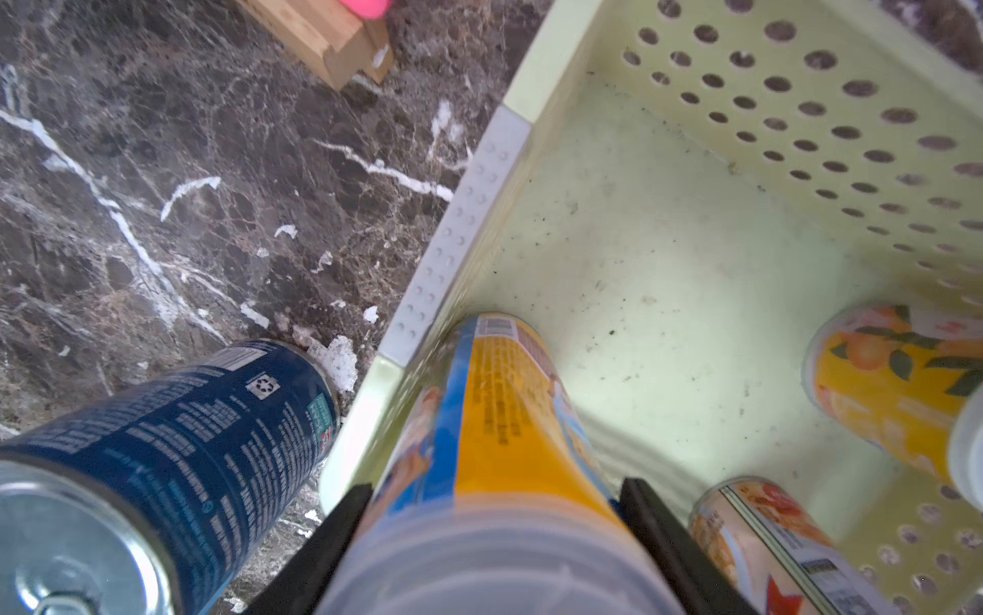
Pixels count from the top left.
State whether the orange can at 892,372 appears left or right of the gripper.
Right.

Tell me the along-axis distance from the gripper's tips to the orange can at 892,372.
6.0cm.

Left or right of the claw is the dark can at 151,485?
Left.

